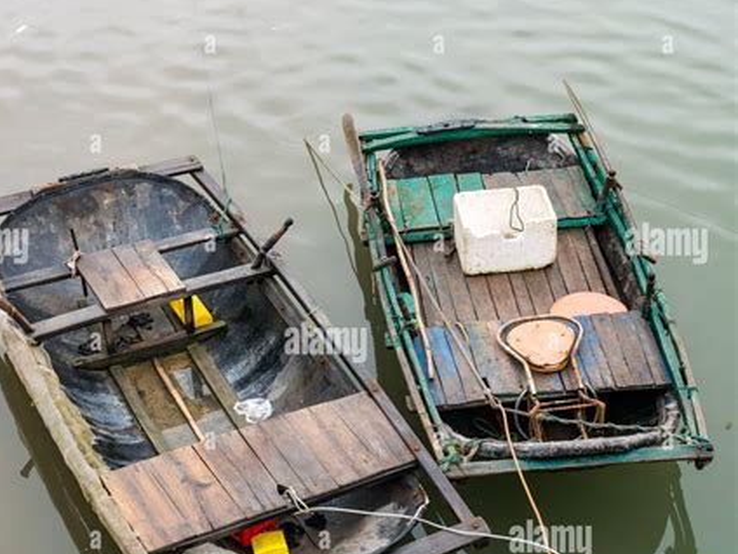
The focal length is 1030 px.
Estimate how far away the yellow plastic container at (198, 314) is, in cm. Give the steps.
Endpoints: (172, 312), (211, 312)
Actual span ≈ 33.2 cm
Apparent span = 211 - 172 = 39 px
Depth = focal length * actual span / apparent span = 1030 * 33.2 / 39 = 876.8 cm
